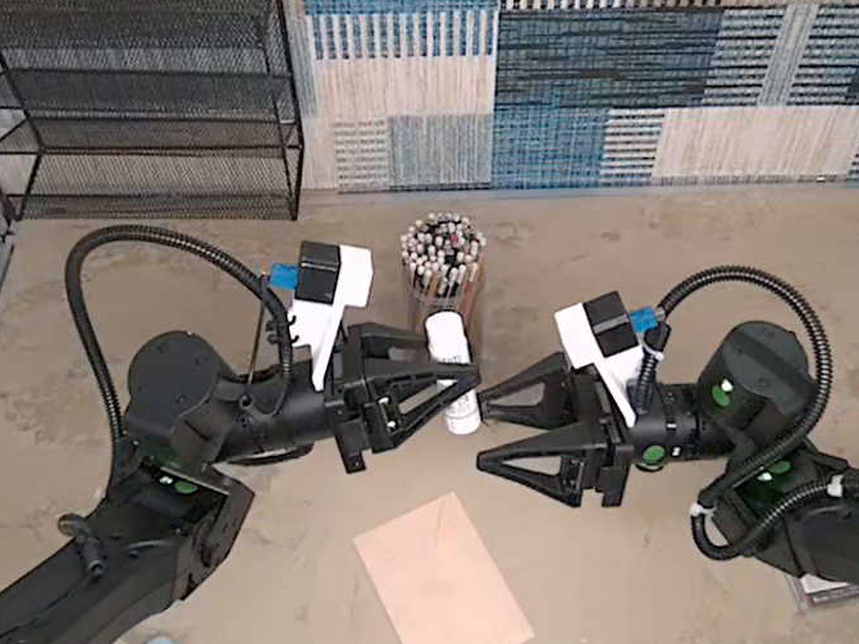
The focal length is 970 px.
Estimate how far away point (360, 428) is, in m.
0.626
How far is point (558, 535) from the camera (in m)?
0.925
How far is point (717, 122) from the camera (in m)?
1.197
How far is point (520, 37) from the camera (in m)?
1.094
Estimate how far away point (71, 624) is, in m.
0.666
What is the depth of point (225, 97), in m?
1.147
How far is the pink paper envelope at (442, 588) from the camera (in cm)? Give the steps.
Physical span: about 10.9 cm
Edge pixels: (390, 615), (495, 562)
Span in pixels = sqrt((495 - 390)^2 + (615 - 562)^2) = 118 px
Distance from the camera = focal length * physical span / span in pixels = 970 * 10.9 / 118 = 89.6 cm
